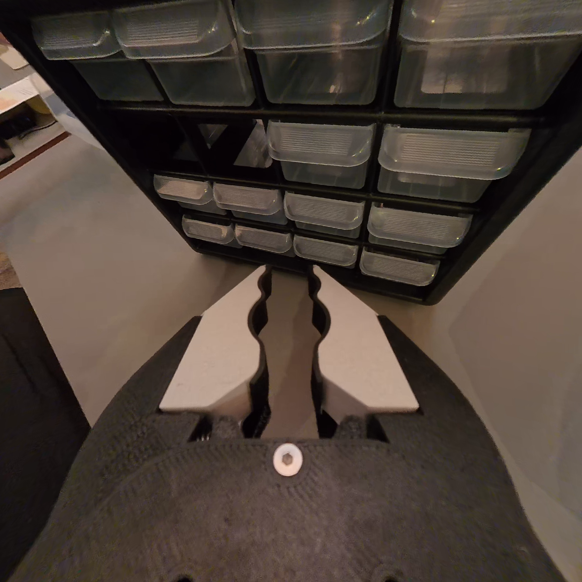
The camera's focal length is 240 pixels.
(1) Based on this photo, what's the distance between the point at 448,228 and the black cabinet @ 163,201 in cm?
Solution: 22.8
(2) How far do you reckon the point at 488,136 is from the point at 39,322 in cm?
Solution: 44.6
(3) Which is farther away in this picture, the point at 6,113 or the black cabinet @ 163,201?
Solution: point at 6,113
(4) Could you estimate how far the point at 488,136 is from the camera in cm?
Solution: 9.9
(5) Pick the nearer of the point at 39,322 and the point at 509,347.
Solution: point at 509,347
(6) Determine whether the point at 448,228 is located at a distance greater than 30 cm from the camera. Answer yes or no.
Solution: No.
(7) Please tell me the depth of the point at 39,150 as seen from the camera. [cm]
Solution: 48.7
